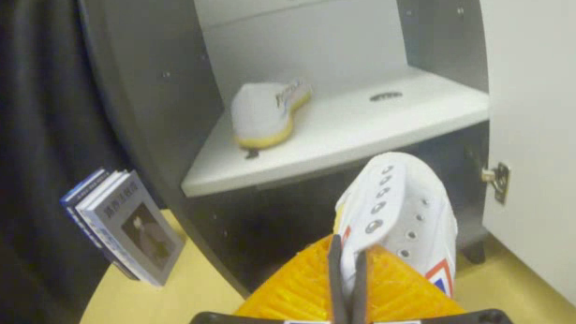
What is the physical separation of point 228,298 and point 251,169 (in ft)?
1.27

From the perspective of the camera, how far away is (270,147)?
0.32 metres

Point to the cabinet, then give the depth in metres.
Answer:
(138, 13), 0.241 metres

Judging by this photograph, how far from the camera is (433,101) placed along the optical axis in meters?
0.32

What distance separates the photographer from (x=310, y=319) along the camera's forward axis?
0.09 metres

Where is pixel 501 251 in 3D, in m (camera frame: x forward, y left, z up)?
(0.412, -0.347, -0.194)

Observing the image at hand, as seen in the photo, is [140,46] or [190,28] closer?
[140,46]

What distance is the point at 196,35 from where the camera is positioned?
422mm

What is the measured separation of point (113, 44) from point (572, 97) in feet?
1.21

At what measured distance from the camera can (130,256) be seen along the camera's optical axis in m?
0.53

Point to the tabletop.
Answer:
(138, 322)

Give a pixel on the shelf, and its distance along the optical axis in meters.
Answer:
[353,129], 0.306 meters

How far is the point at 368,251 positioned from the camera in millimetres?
134

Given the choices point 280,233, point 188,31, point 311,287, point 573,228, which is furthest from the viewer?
point 280,233

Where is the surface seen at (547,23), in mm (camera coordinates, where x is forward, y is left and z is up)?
(146, -193, 115)

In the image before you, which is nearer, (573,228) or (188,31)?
(573,228)

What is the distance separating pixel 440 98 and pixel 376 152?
0.12 metres

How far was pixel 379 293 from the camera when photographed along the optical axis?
103 mm

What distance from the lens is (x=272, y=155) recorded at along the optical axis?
11.78 inches

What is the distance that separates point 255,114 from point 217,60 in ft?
0.79
